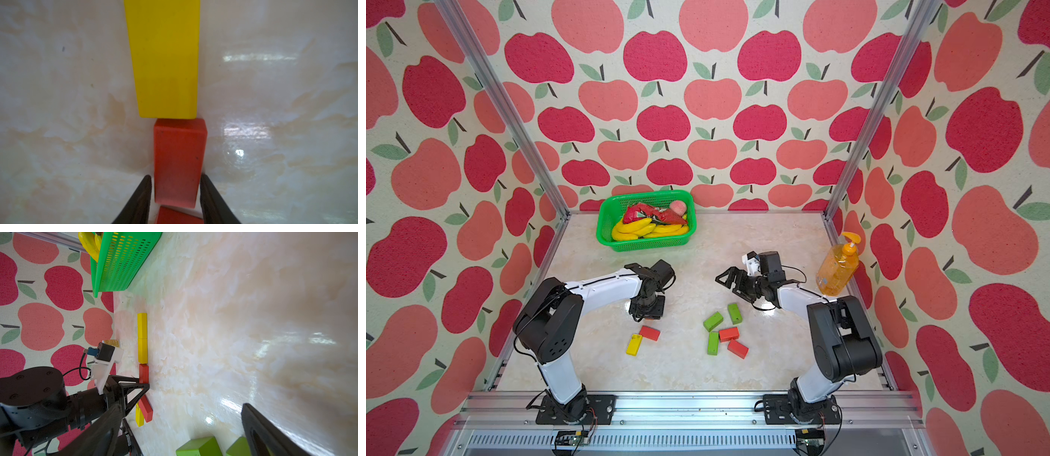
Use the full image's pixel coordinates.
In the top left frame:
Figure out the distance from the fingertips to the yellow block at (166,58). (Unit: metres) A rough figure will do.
I'd put it at 0.08 m.
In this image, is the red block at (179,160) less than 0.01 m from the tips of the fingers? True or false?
False.
